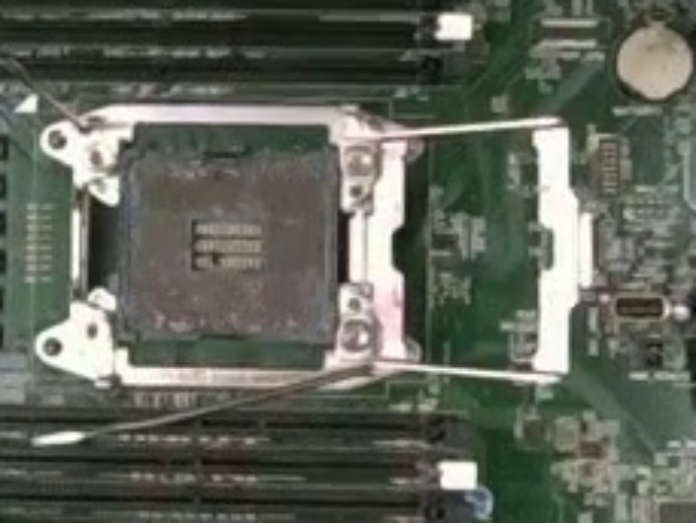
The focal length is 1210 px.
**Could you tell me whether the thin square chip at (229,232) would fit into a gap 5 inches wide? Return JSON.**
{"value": true}

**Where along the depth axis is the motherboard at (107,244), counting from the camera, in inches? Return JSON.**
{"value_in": 12.8}

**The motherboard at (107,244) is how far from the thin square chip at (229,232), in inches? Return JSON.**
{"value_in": 1.3}

